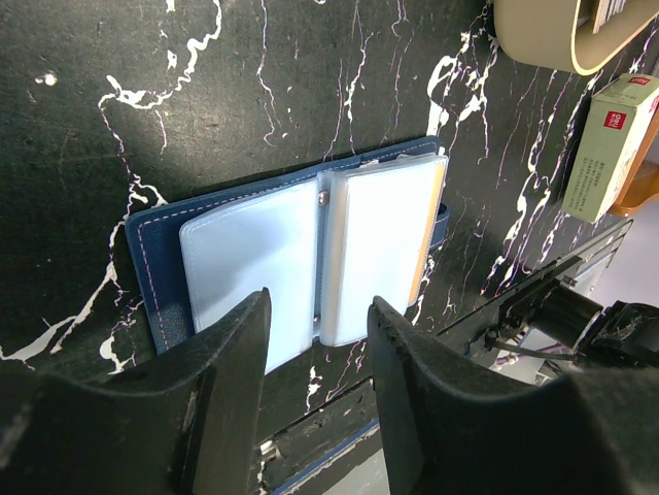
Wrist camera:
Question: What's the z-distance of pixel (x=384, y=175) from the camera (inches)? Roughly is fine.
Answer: 7 in.

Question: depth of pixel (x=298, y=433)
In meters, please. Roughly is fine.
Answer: 0.27 m.

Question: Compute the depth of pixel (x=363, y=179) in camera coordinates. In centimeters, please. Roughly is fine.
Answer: 17 cm.

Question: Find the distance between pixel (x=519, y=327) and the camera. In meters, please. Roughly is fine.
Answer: 0.46 m.

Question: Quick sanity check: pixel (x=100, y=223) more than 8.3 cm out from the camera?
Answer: Yes.

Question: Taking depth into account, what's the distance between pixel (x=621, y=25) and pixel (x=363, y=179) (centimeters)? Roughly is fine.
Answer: 17 cm.

